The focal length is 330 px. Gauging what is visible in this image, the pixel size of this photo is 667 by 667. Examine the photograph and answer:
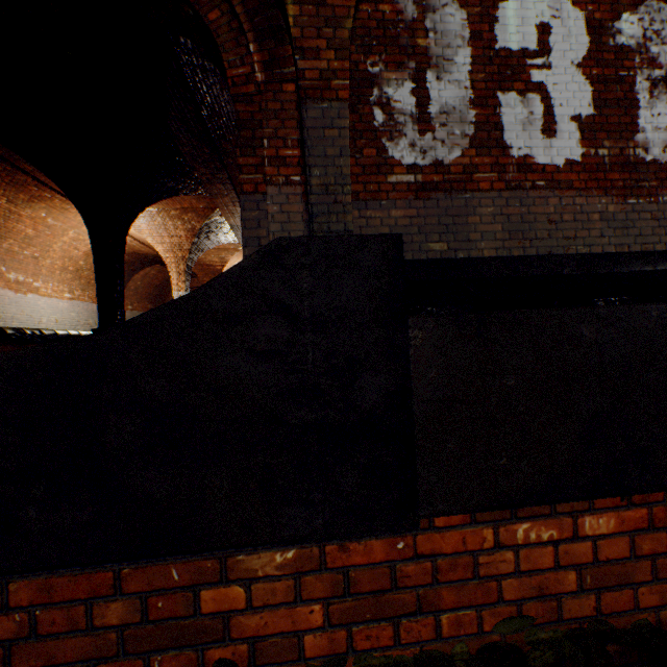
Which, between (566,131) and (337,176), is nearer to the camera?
(337,176)

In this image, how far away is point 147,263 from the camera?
17.9m

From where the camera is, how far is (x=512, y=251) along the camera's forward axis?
3643mm

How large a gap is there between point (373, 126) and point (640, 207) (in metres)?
3.18

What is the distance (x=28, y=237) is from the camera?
36.6 feet

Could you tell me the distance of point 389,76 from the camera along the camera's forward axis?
3.55 m

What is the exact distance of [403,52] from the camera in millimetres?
3568

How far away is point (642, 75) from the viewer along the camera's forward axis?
12.6 ft

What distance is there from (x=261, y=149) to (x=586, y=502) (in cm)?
378

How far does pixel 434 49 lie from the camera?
3.60 m

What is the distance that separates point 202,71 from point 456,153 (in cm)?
479

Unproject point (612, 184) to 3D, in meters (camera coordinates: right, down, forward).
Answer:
(3.15, -1.68, 3.77)

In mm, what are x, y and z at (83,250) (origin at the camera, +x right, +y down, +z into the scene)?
(-10238, -3399, 13680)

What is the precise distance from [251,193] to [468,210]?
2.31 m

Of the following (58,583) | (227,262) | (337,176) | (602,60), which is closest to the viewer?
(58,583)

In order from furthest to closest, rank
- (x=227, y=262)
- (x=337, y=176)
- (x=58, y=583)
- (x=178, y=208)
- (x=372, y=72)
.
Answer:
1. (x=227, y=262)
2. (x=178, y=208)
3. (x=372, y=72)
4. (x=337, y=176)
5. (x=58, y=583)

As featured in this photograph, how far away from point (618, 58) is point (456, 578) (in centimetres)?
556

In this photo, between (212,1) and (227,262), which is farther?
(227,262)

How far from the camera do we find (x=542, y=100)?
3.71 meters

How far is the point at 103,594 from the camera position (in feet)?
3.59

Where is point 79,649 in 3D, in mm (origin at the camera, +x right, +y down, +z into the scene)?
(-826, 1030, 1086)

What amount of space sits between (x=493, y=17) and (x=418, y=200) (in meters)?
2.24

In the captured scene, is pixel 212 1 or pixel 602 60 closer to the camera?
pixel 212 1
